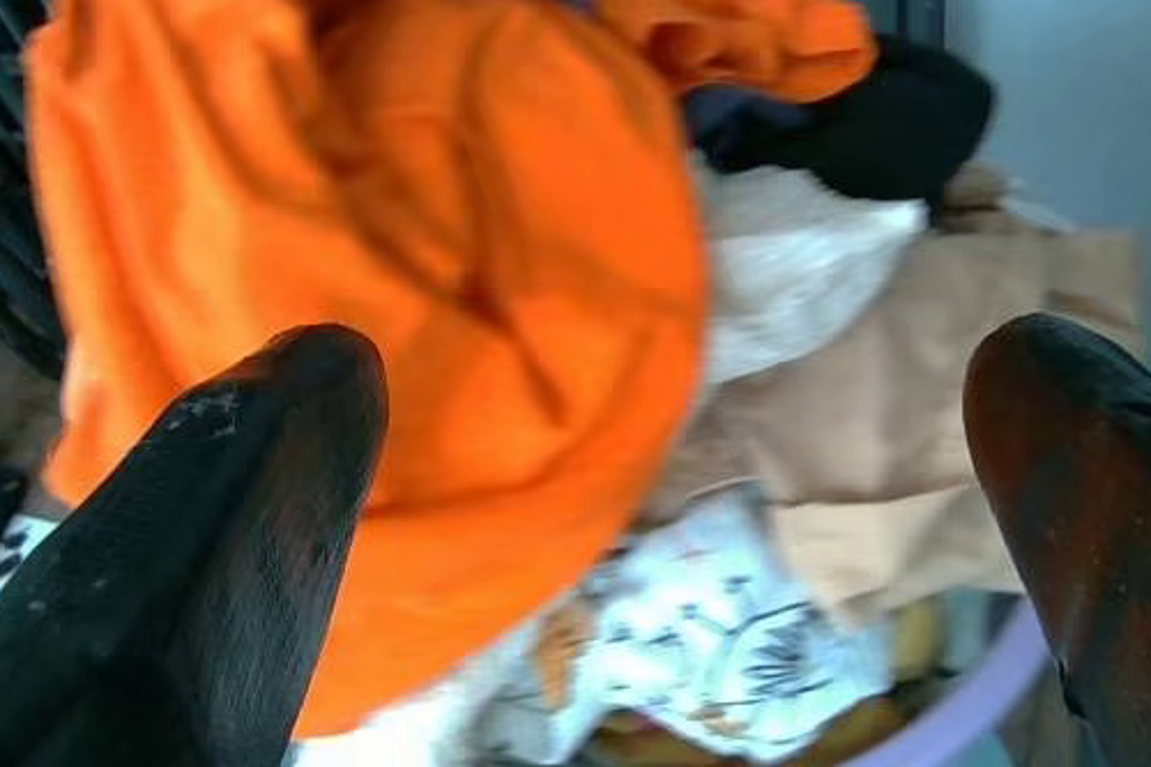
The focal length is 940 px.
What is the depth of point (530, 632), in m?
0.291
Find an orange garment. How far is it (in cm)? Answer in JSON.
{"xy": [323, 104], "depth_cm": 24.9}
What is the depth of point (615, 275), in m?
0.265
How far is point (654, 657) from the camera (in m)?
0.312
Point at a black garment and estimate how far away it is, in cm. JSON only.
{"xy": [892, 139], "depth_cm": 34.0}
